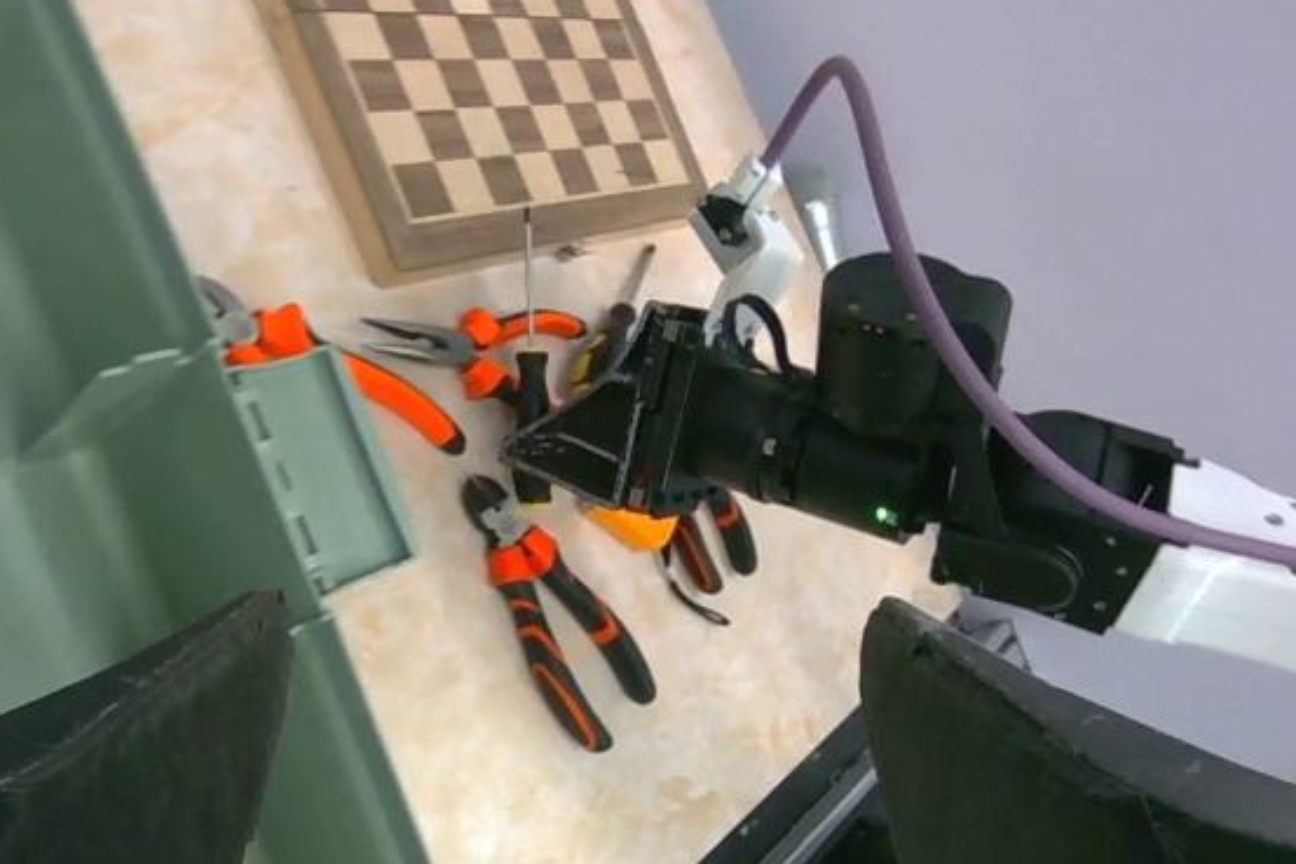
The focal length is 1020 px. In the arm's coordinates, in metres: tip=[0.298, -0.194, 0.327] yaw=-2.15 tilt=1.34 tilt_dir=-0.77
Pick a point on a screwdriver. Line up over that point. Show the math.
Screwdriver: at (530, 361)
Spot straight below the gripper: (48, 797)
Offset right in the image ≈ 0.192 m
Offset up in the image ≈ 0.242 m
Image right, in the arm's axes = (cos(yaw), sin(yaw)) = (cos(-2.15), sin(-2.15)) = (-0.547, -0.837)
Image up, in the arm's axes = (-sin(yaw), cos(yaw)) = (0.837, -0.547)
Move = offset right × image right + offset up × image up = 0.192 × (-0.547, -0.837) + 0.242 × (0.837, -0.547) = (0.098, -0.293) m
Goal = tip + move = (0.298, -0.194) + (0.098, -0.293) = (0.396, -0.487) m
Distance to move = √(0.098² + (-0.293)²) = 0.309 m
Lined up to begin with (within 0.02 m)? 0.309 ≥ 0.02, so no
